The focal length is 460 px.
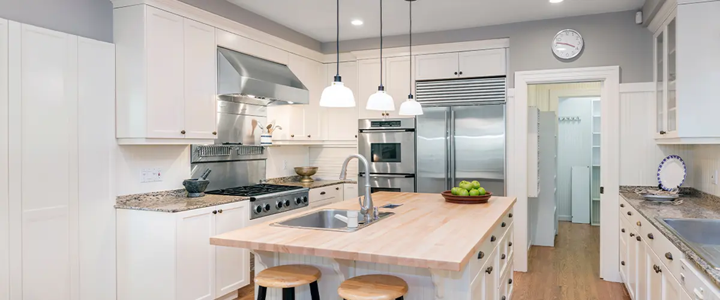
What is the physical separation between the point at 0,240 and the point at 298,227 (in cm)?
176

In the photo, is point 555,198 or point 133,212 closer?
point 133,212

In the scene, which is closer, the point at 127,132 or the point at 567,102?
the point at 127,132

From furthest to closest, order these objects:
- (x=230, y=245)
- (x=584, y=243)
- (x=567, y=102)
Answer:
1. (x=567, y=102)
2. (x=584, y=243)
3. (x=230, y=245)

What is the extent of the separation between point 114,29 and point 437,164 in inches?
128

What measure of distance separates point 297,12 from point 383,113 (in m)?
1.55

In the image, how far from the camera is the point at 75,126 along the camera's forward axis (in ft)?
10.1

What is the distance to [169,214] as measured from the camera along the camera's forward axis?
3113mm

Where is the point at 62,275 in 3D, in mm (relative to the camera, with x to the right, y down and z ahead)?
(-1931, 812, 2988)

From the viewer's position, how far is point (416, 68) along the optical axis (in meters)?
5.16

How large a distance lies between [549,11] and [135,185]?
12.8 feet

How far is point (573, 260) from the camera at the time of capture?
199 inches

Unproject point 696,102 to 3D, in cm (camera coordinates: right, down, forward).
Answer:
(228, -32, 312)

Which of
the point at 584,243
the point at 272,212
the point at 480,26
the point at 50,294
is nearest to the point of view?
the point at 50,294

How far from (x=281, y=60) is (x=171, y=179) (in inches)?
67.2

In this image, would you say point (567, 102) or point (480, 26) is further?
point (567, 102)

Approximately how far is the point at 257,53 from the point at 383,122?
165 centimetres

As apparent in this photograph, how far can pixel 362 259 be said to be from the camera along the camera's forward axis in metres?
1.85

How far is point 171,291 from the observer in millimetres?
3156

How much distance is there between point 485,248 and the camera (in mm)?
2391

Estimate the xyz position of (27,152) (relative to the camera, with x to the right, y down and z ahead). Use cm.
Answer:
(-201, 1, 279)

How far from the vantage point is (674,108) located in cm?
337

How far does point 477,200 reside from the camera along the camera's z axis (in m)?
3.34
